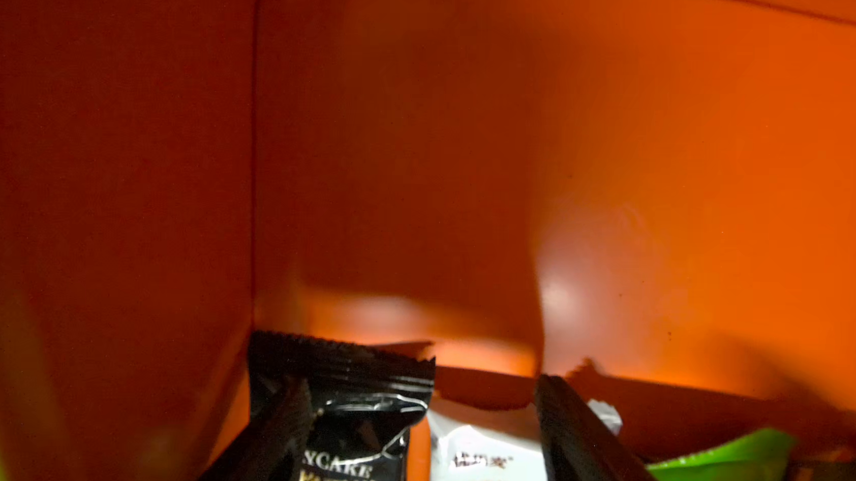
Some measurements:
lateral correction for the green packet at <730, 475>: right
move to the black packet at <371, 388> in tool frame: 1.4 centimeters to the left / 0.5 centimeters up / 0.2 centimeters back
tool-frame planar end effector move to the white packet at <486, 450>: 1.7 centimeters to the right / 1.0 centimeters down
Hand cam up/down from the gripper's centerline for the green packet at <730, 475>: down
